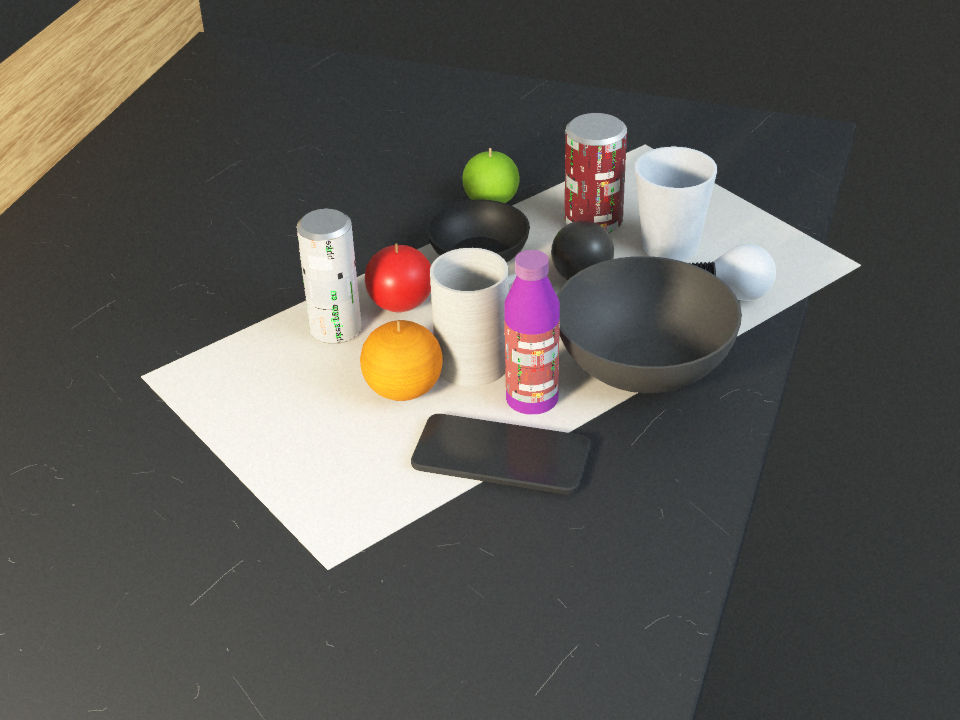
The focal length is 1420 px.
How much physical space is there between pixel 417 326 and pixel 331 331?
0.119m

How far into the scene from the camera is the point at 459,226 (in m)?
1.576

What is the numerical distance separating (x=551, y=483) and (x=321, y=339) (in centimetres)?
31.1

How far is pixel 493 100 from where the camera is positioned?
1.828 metres

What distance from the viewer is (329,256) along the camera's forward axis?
136.8cm

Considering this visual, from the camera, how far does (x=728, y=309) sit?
1.384 m

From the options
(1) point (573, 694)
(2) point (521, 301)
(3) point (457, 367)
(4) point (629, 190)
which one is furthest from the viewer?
(4) point (629, 190)

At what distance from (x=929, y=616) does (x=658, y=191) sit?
92.9 centimetres

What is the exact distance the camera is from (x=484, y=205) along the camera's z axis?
1576 mm

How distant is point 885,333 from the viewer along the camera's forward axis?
101.40 inches

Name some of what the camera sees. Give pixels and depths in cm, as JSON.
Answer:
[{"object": "can", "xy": [329, 275], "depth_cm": 138.2}, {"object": "ball", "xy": [580, 247], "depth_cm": 146.4}]

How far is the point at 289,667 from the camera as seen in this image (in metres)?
1.122

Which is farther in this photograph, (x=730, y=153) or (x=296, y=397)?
(x=730, y=153)

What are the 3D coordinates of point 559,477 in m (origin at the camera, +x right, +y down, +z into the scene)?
(0.071, 0.105, 1.269)

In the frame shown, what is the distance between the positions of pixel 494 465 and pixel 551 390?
0.336 feet

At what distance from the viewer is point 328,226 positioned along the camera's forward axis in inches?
53.79

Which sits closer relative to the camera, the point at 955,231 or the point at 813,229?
the point at 813,229

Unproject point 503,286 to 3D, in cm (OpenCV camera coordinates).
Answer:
(2.2, -6.9, 133.0)
